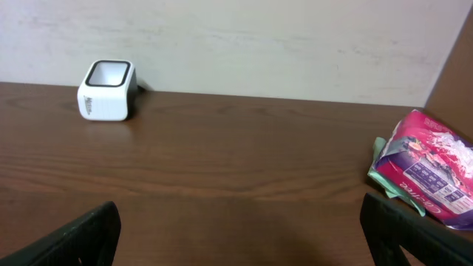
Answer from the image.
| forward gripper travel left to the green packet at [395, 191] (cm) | 19.3 |
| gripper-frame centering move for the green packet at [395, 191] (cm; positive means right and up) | 21.9, -13.9 |
